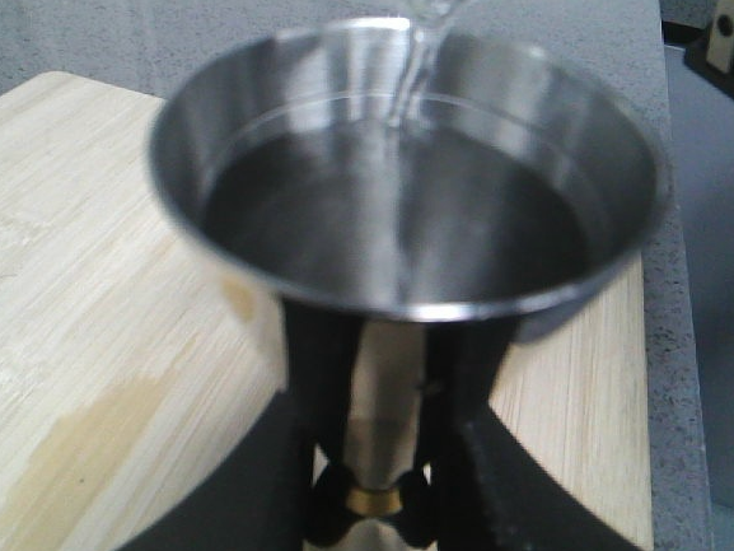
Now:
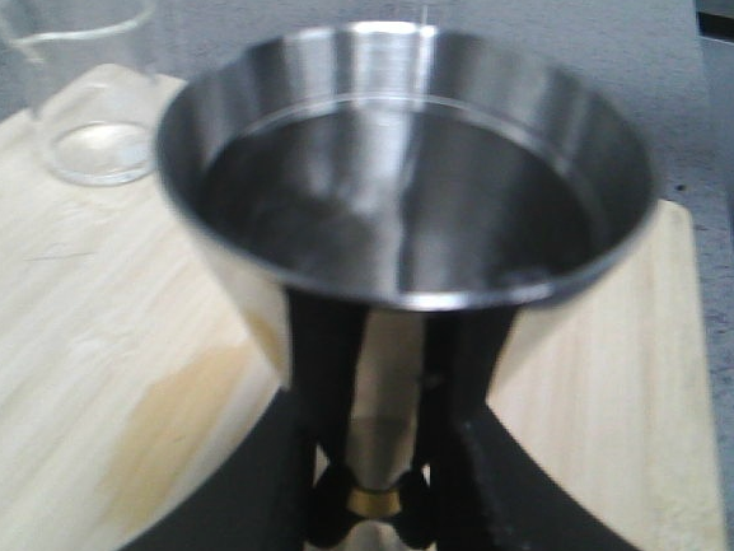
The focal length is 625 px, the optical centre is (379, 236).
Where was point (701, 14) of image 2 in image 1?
[666, 24]
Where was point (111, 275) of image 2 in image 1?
[29, 299]
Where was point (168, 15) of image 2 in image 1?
[123, 23]
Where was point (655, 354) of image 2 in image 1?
[595, 377]
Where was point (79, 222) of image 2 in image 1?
[1, 242]
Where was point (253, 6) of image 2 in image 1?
[212, 14]
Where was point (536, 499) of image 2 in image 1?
on the gripper
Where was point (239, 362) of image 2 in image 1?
[157, 392]
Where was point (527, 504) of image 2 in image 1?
on the gripper
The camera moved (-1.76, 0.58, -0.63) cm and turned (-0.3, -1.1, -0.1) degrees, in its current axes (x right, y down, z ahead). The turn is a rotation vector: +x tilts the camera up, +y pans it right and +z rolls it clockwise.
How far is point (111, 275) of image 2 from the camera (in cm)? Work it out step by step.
Match in image 1: (29, 299)
Lens distortion: small
With the camera's turn undone = (29, 299) rotated by (0.3, 1.1, 0.1) degrees = (45, 294)
Parallax in x = 45 - 111 = -66 px
Pixels from centre = 45 - 379 = -334 px
Depth = (focal length * move right - pixels from centre * move ahead) / parallax = (625 * (-1.76) - (-334) * (-0.63)) / (-66) = (-1100 - 210.42) / (-66) = -1310.42 / (-66) = 19.9 cm
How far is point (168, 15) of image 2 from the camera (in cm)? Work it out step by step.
Match in image 1: (123, 23)
Lens distortion: small
With the camera's turn undone = (123, 23) rotated by (0.3, 1.1, 0.1) degrees = (137, 21)
Parallax in x = 137 - 168 = -31 px
Pixels from centre = 137 - 379 = -242 px
Depth = (focal length * move right - pixels from centre * move ahead) / parallax = (625 * (-1.76) - (-242) * (-0.63)) / (-31) = (-1100 - 152.46) / (-31) = -1252.46 / (-31) = 40.4 cm
